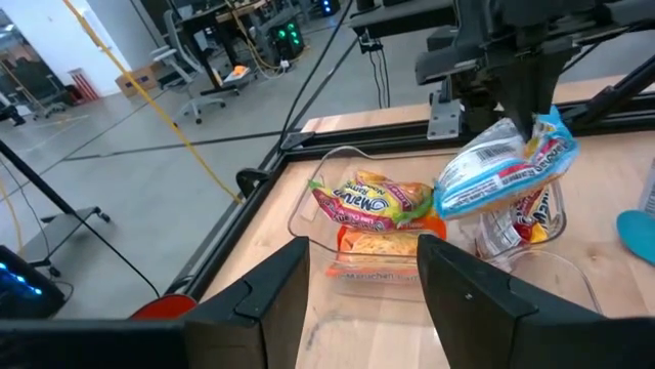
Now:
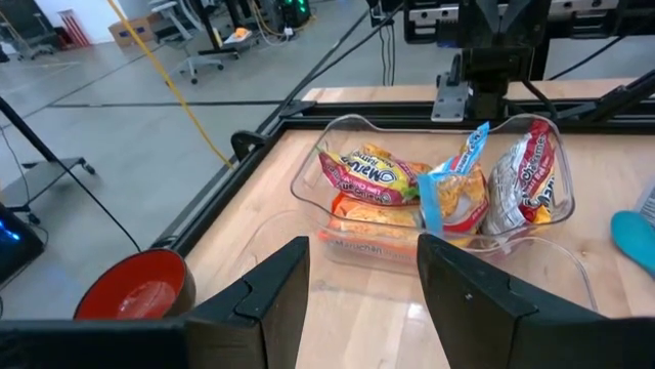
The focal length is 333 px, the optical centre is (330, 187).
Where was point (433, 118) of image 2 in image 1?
[429, 136]
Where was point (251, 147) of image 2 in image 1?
[255, 182]
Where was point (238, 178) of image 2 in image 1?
[247, 214]
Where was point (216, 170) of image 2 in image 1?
[226, 206]
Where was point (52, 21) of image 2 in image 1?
[63, 80]
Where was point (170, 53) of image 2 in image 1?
[173, 97]
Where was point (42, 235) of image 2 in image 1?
[65, 288]
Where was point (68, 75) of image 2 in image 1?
[79, 129]
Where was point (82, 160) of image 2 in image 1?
[97, 209]
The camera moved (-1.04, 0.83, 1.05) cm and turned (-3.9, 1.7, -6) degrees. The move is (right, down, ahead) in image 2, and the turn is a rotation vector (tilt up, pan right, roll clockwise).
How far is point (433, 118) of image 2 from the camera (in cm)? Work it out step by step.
Same point in image 1: (429, 136)
Lens distortion: small
With the camera's turn undone = (429, 136) rotated by (3.9, -1.7, 6) degrees = (425, 123)
Disparity in x = 425 - 433 = -8 px, too small to triangulate
Depth ≈ 55.2 cm
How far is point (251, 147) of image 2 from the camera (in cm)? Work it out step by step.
Same point in image 1: (255, 182)
Lens distortion: small
With the camera's turn undone = (255, 182) rotated by (3.9, -1.7, 6) degrees = (246, 151)
Disparity in x = 246 - 251 = -5 px, too small to triangulate
Depth ≈ 62.3 cm
